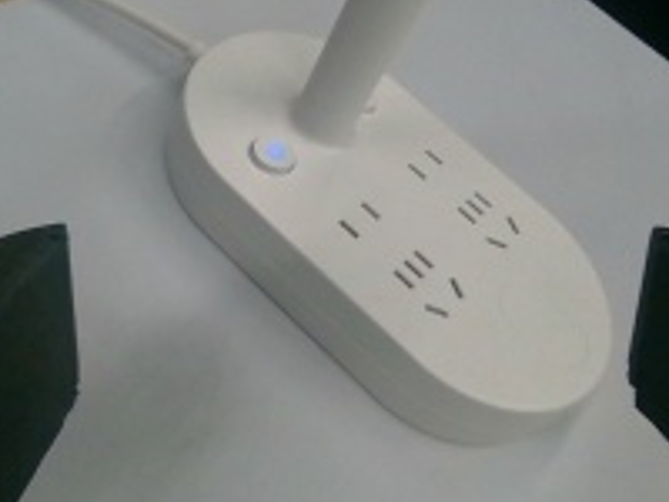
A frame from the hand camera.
dist the spot at column 142, row 195 to the spot at column 486, row 359?
(A) 6.2 cm (B) 12.9 cm
=> B
Compute the depth of the spot at column 449, row 179 in camera coordinates.
(A) 14.1 cm (B) 27.3 cm (C) 7.2 cm
=> B
How far from the camera would you say the spot at column 486, row 359 is?
(A) 23.2 cm (B) 47.7 cm
=> A
Where along the depth axis is the spot at column 61, row 102, counting from the camera?
(A) 17.3 cm (B) 26.1 cm (C) 11.5 cm
=> B
What is the distance between the camera and the spot at column 252, row 242?
(A) 15.7 cm (B) 24.0 cm
=> B
Need depth of the spot at column 142, row 195 from the camera.
(A) 25.2 cm (B) 12.0 cm (C) 52.9 cm (D) 110.8 cm
=> A
how far away is the spot at column 302, row 302 from the camera in this shot
(A) 23.9 cm (B) 47.9 cm (C) 11.9 cm (D) 96.1 cm
=> A
the depth at the spot at column 61, row 152?
(A) 52.8 cm (B) 24.9 cm
=> B
